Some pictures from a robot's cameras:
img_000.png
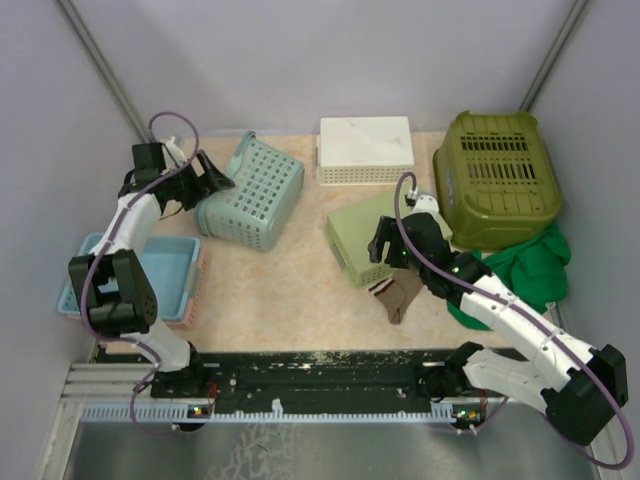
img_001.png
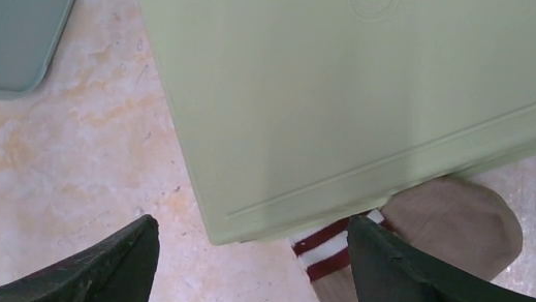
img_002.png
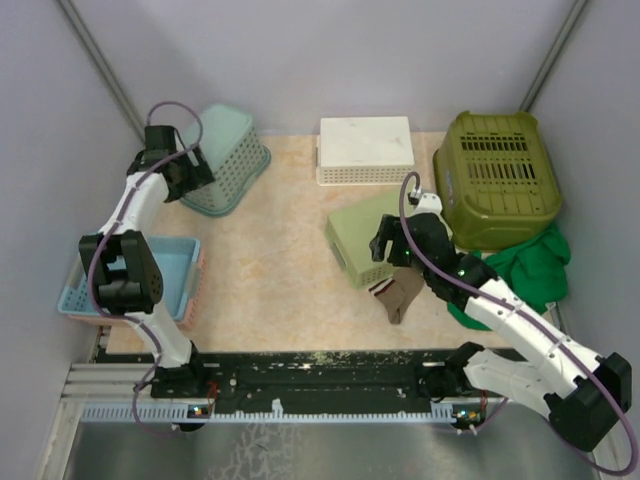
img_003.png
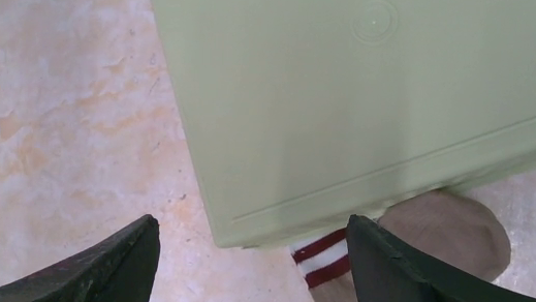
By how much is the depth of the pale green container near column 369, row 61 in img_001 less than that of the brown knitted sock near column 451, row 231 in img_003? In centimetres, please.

7.2 centimeters

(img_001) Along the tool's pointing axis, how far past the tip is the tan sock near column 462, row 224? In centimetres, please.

6.0 centimeters

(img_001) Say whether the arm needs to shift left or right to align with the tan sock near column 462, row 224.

Right

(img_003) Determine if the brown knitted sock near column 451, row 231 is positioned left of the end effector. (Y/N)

N

